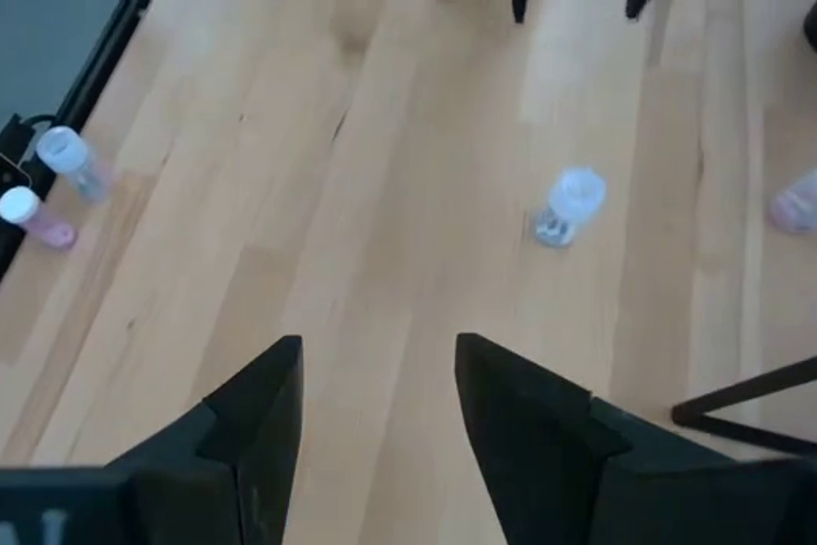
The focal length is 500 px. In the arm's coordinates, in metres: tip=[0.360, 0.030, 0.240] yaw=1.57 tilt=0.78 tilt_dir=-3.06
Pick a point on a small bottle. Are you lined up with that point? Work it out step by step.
Small bottle: pixel (23, 211)
Where the gripper would land if it went straight down: (385, 453)
Gap right in the image ≈ -0.252 m
Gap up in the image ≈ 0.159 m
Image right, in the arm's axes = (cos(yaw), sin(yaw)) = (cos(1.57), sin(1.57)) = (0.001, 1.000)
Image up, in the arm's axes = (-sin(yaw), cos(yaw)) = (-1.000, 0.001)
Move = gap right × image right + gap up × image up = -0.252 × (0.001, 1.000) + 0.159 × (-1.000, 0.001) = (-0.159, -0.252) m
Target = tip + move = (0.360, 0.030) + (-0.159, -0.252) = (0.201, -0.222) m
Distance to move = √((-0.159)² + (-0.252)²) = 0.298 m
Lined up (within 0.02 m)? 0.298 ≥ 0.02, so no
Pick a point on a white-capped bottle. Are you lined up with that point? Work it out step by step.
White-capped bottle: pixel (65, 152)
Where the gripper would land if it went straight down: (385, 453)
Gap right in the image ≈ -0.232 m
Gap up in the image ≈ 0.209 m
Image right, in the arm's axes = (cos(yaw), sin(yaw)) = (cos(1.57), sin(1.57)) = (0.001, 1.000)
Image up, in the arm's axes = (-sin(yaw), cos(yaw)) = (-1.000, 0.001)
Move = gap right × image right + gap up × image up = -0.232 × (0.001, 1.000) + 0.209 × (-1.000, 0.001) = (-0.209, -0.232) m
Target = tip + move = (0.360, 0.030) + (-0.209, -0.232) = (0.151, -0.202) m
Distance to move = √((-0.209)² + (-0.232)²) = 0.312 m
Lined up (within 0.02 m)? 0.312 ≥ 0.02, so no
